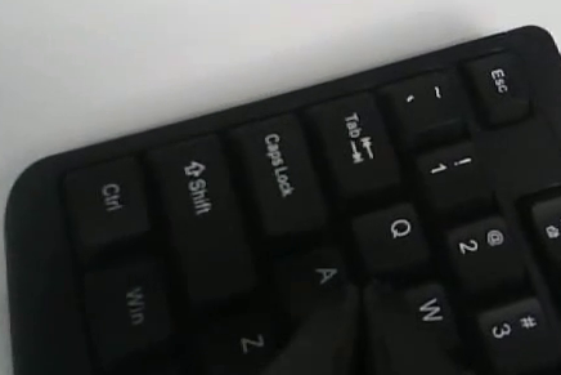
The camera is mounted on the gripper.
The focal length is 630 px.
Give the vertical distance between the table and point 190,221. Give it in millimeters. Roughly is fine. Around 18 mm.
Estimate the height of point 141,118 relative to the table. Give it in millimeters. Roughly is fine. Around 0 mm.
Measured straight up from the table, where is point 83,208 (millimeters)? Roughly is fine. Around 17 mm.
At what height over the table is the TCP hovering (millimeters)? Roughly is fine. Around 31 mm.
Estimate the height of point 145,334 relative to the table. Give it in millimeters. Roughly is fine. Around 18 mm.
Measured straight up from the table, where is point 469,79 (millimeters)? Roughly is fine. Around 17 mm.
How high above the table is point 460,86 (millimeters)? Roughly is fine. Around 17 mm.
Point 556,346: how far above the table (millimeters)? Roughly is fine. Around 18 mm.
